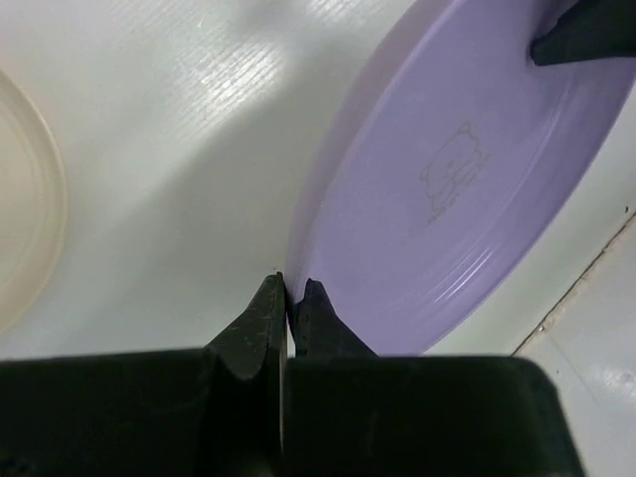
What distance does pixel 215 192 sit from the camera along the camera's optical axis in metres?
0.293

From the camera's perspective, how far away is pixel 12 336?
269 millimetres

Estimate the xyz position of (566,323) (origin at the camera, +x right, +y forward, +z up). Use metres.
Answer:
(0.245, 0.425, -0.084)

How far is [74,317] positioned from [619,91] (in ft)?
1.083

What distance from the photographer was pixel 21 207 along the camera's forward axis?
254 millimetres

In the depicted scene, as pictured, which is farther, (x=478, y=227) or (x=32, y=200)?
(x=32, y=200)

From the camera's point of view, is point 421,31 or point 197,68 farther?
point 197,68

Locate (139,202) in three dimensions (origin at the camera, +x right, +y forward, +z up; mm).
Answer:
(-113, 278, 23)

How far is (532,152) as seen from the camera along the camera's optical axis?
0.216 m

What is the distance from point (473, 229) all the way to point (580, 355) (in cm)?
31.5

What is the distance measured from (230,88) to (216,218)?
8.5 cm

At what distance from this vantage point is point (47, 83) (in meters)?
0.250

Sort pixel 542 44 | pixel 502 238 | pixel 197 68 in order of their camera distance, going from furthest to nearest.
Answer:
pixel 197 68 > pixel 502 238 > pixel 542 44

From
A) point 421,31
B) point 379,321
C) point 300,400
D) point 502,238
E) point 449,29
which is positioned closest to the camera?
point 300,400

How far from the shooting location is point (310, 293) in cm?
12.7

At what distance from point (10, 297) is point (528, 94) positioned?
11.70 inches

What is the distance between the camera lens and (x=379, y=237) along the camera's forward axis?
0.176 meters

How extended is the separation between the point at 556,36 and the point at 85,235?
268 mm

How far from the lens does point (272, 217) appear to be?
1.015 feet

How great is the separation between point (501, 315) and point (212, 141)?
0.969ft

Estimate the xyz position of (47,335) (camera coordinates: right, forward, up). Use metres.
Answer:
(-0.170, 0.276, -0.061)

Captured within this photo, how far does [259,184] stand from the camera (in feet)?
0.992
